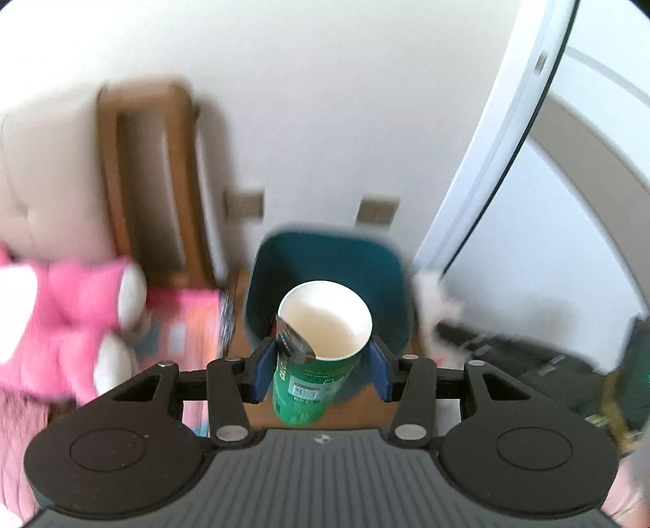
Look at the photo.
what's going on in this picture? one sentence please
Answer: a black two-fingered gripper is holding an open green and white container above a dark teal bin, with a wooden-framed seat and a pink plush toy off to the left.
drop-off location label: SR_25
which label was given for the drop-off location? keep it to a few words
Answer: SR_25
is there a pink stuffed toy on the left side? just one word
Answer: yes
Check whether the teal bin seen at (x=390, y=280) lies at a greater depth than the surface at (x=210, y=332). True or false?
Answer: False
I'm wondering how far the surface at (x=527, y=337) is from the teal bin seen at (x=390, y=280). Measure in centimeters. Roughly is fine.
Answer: 26
